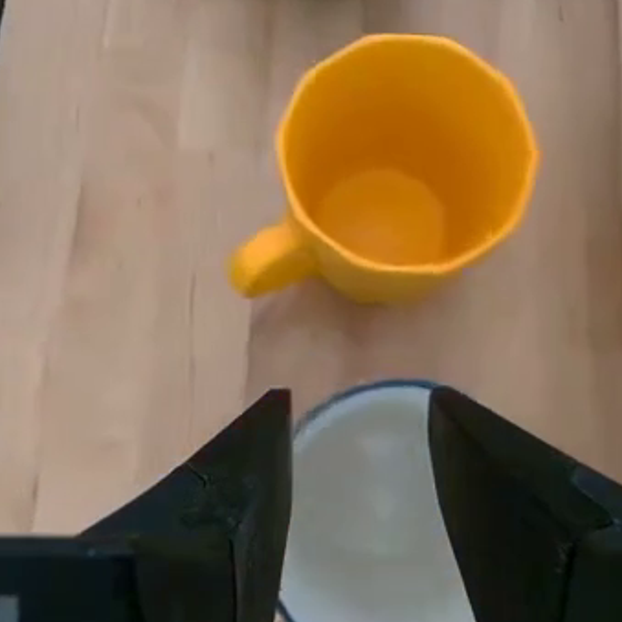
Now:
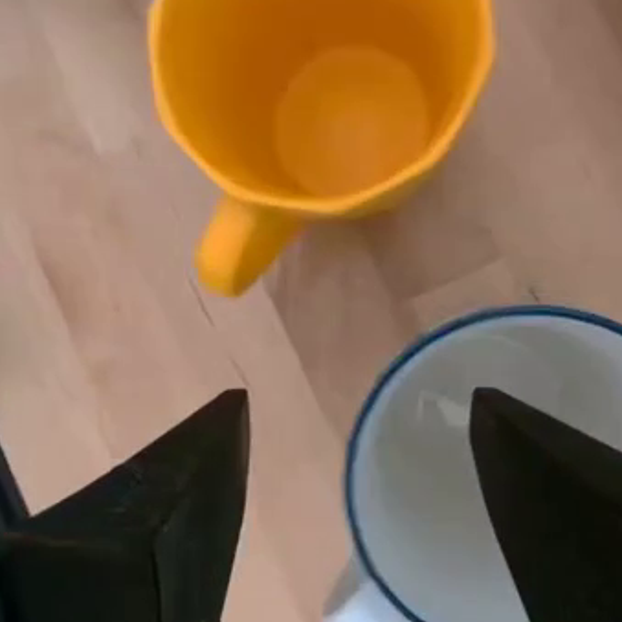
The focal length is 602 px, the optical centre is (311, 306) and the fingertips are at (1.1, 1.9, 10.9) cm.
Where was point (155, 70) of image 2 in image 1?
[290, 105]
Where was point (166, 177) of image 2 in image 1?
[221, 189]
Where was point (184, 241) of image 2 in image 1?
[209, 247]
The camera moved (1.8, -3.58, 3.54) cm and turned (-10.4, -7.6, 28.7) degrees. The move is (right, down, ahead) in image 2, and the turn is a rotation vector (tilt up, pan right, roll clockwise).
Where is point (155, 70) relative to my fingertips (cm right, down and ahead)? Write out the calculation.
Match in image 1: (290, 105)
Lens distortion: small
With the camera's turn undone = (290, 105) rotated by (10.4, 7.6, -28.7) degrees = (239, -1)
Disparity in x = 239 - 155 = 84 px
Pixels from centre = 239 - 311 = -72 px
Depth = (focal length * move right - pixels from centre * move ahead) / disparity = (602 * 1.8 - (-72) * 3.54) / 84 = (1083.6 - (-254.88)) / 84 = 1338.48 / 84 = 15.9 cm
Right of the camera = (x - centre x) * depth / focal length = (155 - 311) * 15.9 / 602 = -4.1 cm
Down from the camera = (y - centre y) * depth / focal length = (70 - 306) * 15.9 / 602 = -6.2 cm
From the fingertips = (right, down, depth) - fingertips = (-4.1, -6.2, 15.9) - (1.1, 1.9, 10.9) = (-5.2, -8.1, 5.0) cm
Between the fingers? no
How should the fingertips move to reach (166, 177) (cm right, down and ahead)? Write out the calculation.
Match in image 1: (221, 189)
Lens distortion: small
With the camera's turn undone = (221, 189) rotated by (10.4, 7.6, -28.7) degrees = (223, 119)
Disparity in y = 119 - 177 = -58 px
Pixels from centre = 119 - 306 = -187 px
Depth = (focal length * move down - pixels from centre * move ahead) / disparity = (602 * (-3.58) - (-187) * 3.54) / (-58) = (-2155.16 - (-661.98)) / (-58) = -1493.18 / (-58) = 25.7 cm
Right of the camera = (x - centre x) * depth / focal length = (166 - 311) * 25.7 / 602 = -6.2 cm
Down from the camera = (y - centre y) * depth / focal length = (177 - 306) * 25.7 / 602 = -5.5 cm
From the fingertips = (right, down, depth) - fingertips = (-6.2, -5.5, 25.7) - (1.1, 1.9, 10.9) = (-7.3, -7.4, 14.8) cm
Between the fingers? no
